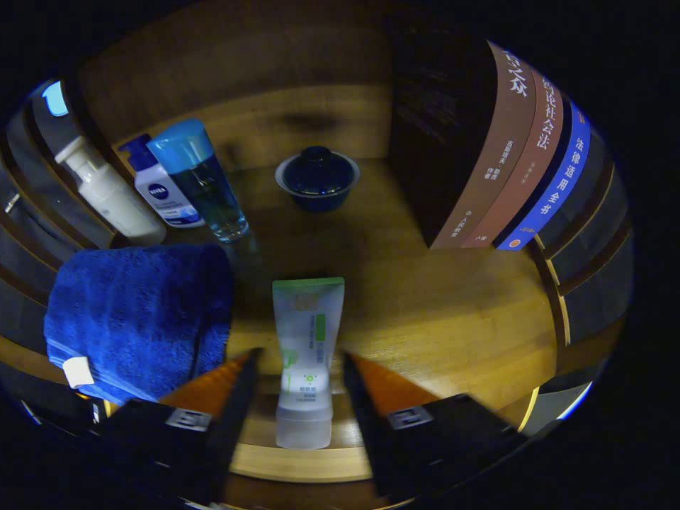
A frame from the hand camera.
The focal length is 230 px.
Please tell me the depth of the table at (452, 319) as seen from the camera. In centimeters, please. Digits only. 17.0
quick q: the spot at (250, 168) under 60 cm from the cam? yes
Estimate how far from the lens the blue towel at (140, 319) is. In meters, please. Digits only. 0.098
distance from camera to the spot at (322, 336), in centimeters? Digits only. 15.7
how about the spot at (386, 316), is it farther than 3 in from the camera yes
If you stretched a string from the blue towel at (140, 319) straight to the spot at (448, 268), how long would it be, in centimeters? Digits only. 24.5
